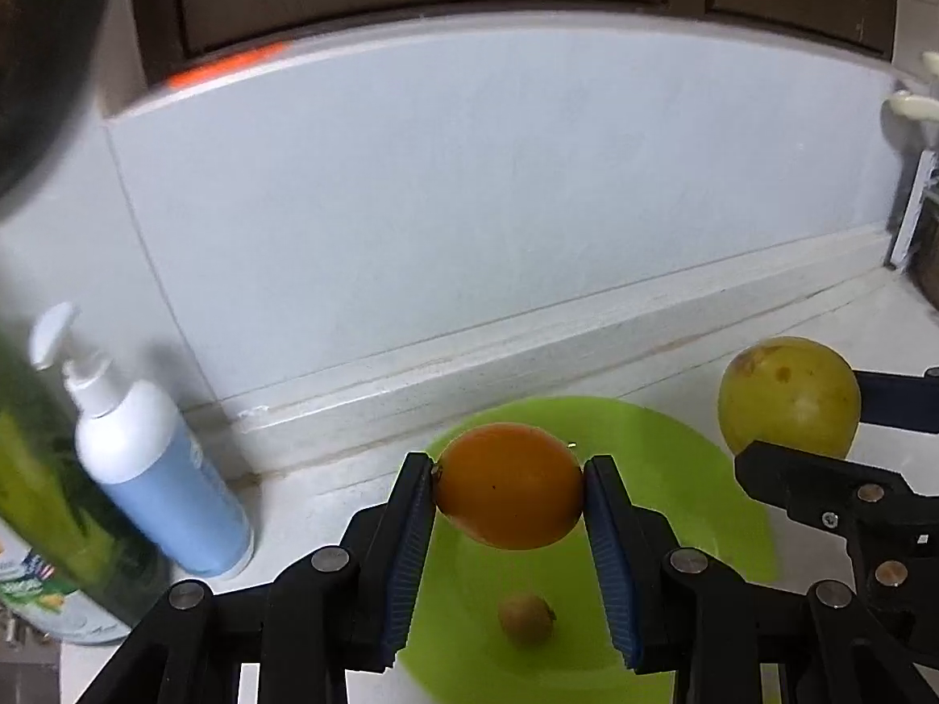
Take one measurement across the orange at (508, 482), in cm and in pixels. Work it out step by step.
True span: about 2.9 cm
Endpoints: (508, 422), (508, 549)
Span in pixels = 549 - 422 = 127 px
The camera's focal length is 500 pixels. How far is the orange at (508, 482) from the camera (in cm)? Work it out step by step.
Distance = focal length * true span / span in pixels = 500 * 2.9 / 127 = 11.4 cm
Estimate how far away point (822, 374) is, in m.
0.126
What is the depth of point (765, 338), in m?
0.403
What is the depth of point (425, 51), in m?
0.213
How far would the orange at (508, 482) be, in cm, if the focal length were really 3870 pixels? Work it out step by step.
Distance = focal length * true span / span in pixels = 3870 * 2.9 / 127 = 88.4 cm
